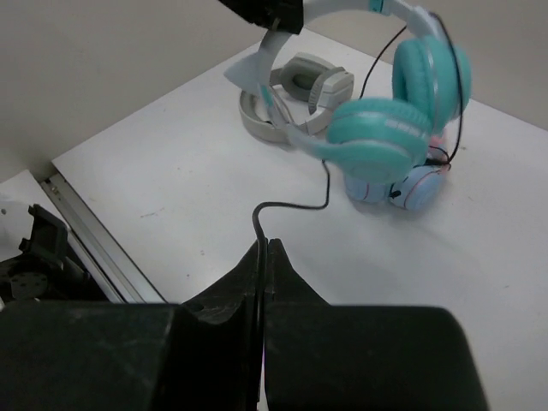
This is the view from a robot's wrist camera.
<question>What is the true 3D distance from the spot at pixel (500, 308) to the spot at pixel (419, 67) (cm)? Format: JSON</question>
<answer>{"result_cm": 34.9}</answer>
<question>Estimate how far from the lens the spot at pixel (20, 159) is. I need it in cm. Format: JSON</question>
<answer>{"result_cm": 61.2}</answer>
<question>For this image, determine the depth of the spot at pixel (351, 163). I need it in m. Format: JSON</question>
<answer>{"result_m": 0.284}</answer>
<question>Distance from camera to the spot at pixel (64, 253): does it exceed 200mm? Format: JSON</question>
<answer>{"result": true}</answer>
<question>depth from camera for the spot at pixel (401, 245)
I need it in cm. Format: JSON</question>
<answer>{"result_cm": 50.7}</answer>
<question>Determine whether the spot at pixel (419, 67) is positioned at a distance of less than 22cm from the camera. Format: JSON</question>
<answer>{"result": false}</answer>
